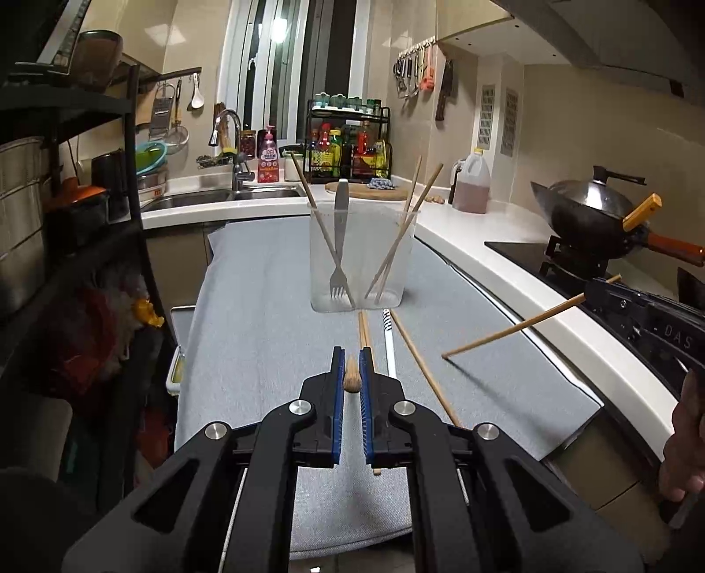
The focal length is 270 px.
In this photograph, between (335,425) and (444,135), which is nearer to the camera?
(335,425)

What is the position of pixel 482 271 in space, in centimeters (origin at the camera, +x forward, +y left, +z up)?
(47.5, -24.8, 2.8)

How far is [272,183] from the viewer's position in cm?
119.9

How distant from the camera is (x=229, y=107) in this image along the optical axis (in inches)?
43.27

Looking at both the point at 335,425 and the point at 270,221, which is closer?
the point at 335,425

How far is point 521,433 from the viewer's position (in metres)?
0.22

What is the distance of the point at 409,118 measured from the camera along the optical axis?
1018mm

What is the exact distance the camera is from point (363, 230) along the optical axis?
349 millimetres

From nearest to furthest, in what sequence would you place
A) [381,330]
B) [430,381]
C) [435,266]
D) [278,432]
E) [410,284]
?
[278,432] → [430,381] → [381,330] → [410,284] → [435,266]

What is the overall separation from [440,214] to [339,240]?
0.58 metres

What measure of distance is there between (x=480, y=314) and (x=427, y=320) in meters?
0.10

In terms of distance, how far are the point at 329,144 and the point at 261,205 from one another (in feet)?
1.88

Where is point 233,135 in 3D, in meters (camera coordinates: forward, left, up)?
(1.129, 0.608, 0.765)

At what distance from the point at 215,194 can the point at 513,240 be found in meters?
1.18

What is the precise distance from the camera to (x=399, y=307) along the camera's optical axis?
422mm

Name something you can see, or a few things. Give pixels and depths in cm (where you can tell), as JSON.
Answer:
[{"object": "grey mat", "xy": [265, 318], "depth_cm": 37.4}, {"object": "fork", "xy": [338, 247], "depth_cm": 35.7}, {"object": "clear plastic cup", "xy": [361, 260]}, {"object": "chopstick", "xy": [351, 377]}, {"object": "sink", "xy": [220, 199]}, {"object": "black shelf rack", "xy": [129, 147]}]

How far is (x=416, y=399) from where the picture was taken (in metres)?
0.27

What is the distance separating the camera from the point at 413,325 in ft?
1.26
